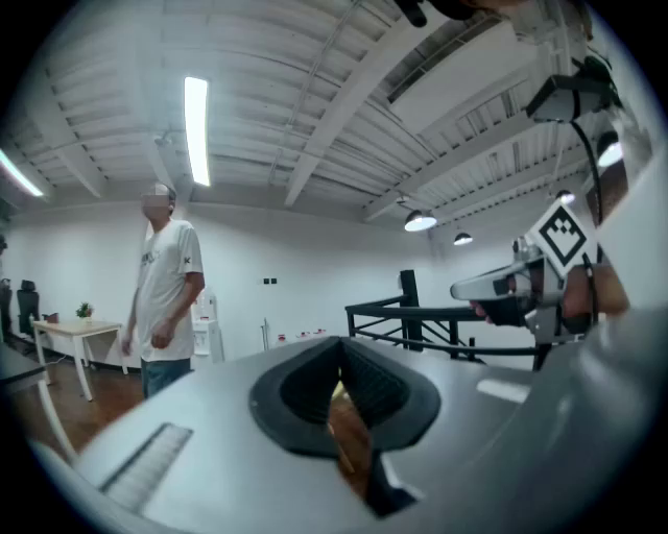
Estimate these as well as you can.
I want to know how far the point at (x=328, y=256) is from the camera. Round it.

Its depth is about 2.8 m.

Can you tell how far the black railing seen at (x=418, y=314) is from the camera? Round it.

It's roughly 0.9 m from the lens.

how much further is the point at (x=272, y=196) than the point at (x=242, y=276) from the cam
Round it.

It's 0.3 m deeper.

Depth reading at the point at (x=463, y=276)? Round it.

That's 4.3 m.

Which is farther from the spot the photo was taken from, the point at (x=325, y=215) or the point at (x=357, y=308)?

Probably the point at (x=325, y=215).

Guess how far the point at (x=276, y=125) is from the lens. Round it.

About 1.3 m from the camera.

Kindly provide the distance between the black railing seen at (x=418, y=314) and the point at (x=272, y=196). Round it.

Somewhere around 2.6 m.

